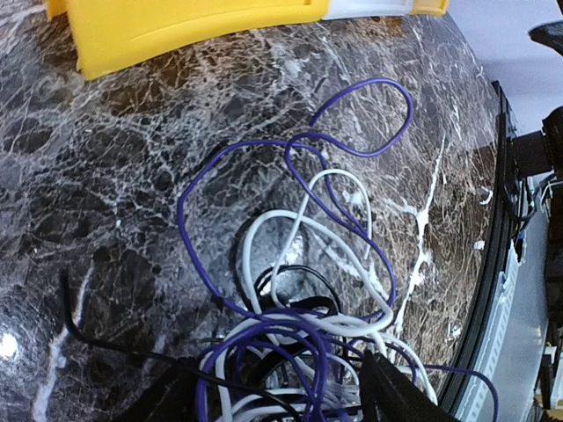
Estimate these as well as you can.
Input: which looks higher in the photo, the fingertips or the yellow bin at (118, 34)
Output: the yellow bin at (118, 34)
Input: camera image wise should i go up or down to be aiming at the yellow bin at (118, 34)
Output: up
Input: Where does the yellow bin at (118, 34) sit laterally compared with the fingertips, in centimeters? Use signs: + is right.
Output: -4.9
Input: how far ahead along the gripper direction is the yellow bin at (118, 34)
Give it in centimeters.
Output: 2.3
